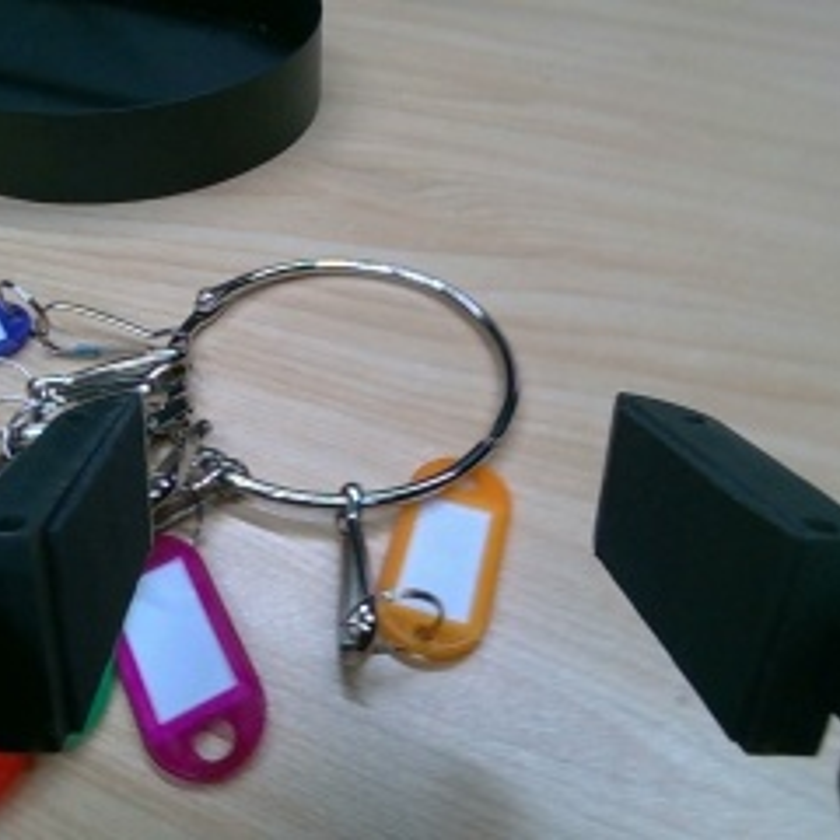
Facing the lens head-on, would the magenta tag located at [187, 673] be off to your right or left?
right

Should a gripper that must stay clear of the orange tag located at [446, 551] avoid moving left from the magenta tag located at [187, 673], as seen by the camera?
no

